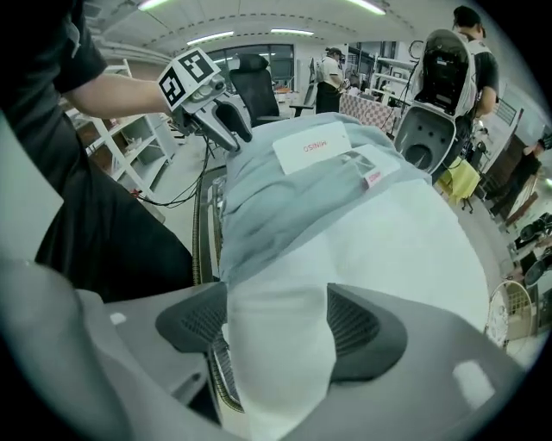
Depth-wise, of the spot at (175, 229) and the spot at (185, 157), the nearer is the spot at (175, 229).
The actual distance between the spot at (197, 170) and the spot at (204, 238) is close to 1.89 m.
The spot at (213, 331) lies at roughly 0.07 m from the camera.
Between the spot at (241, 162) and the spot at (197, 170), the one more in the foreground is the spot at (241, 162).
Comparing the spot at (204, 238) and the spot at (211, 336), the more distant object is the spot at (204, 238).
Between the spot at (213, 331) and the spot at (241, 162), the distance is 0.24 m.
